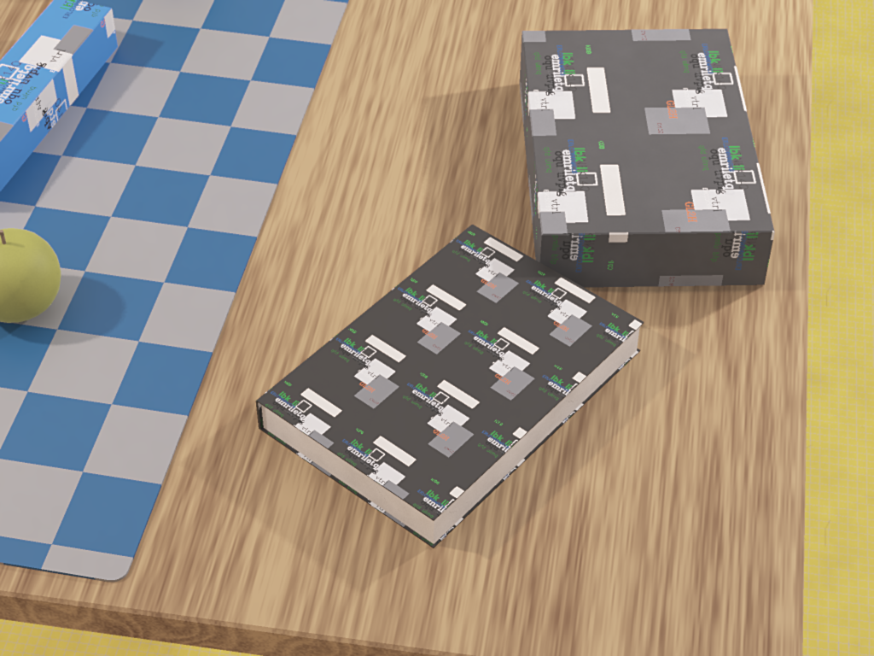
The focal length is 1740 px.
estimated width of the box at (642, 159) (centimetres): 15.2
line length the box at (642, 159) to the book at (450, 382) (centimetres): 22.0
